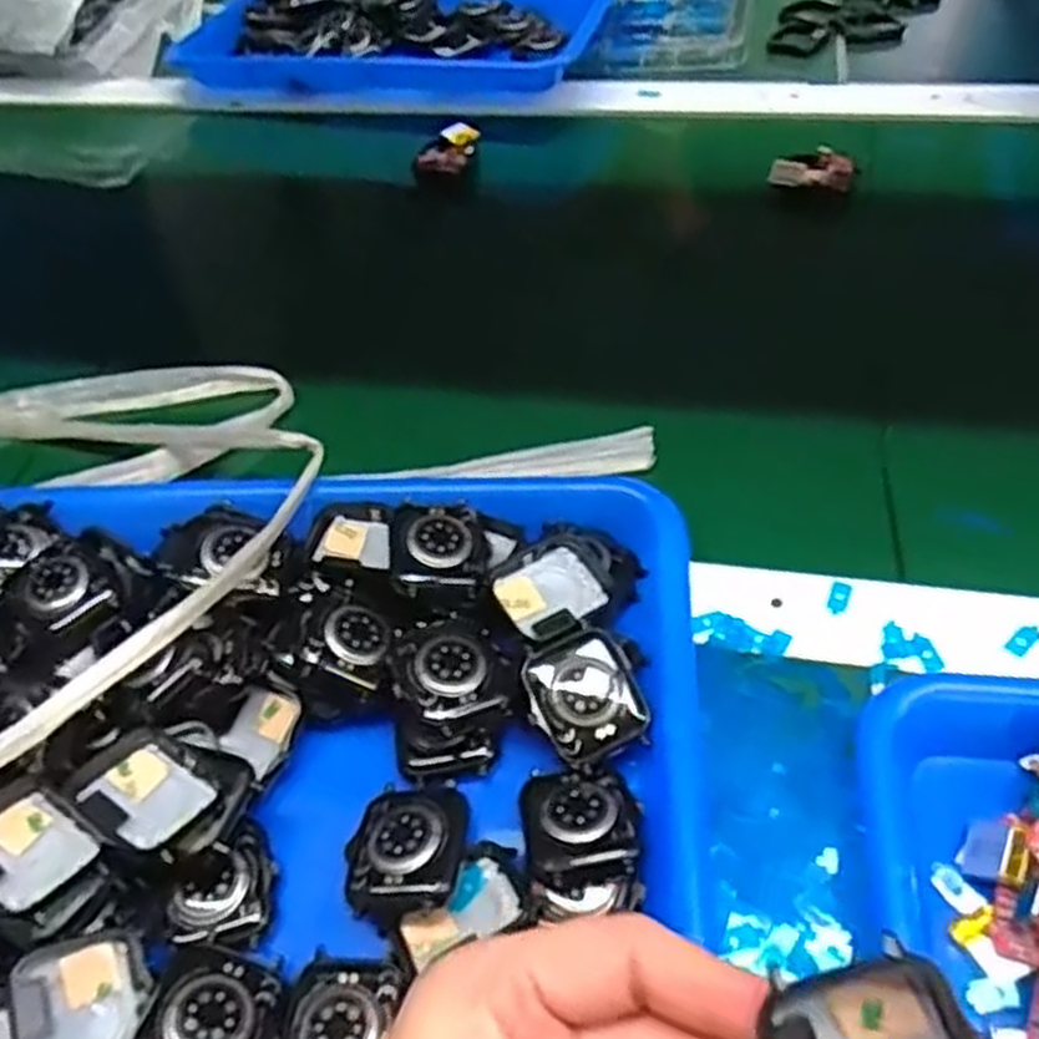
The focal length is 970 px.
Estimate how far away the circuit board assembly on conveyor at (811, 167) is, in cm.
59.8
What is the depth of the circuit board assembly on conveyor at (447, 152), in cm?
65.0
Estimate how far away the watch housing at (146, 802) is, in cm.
32.0
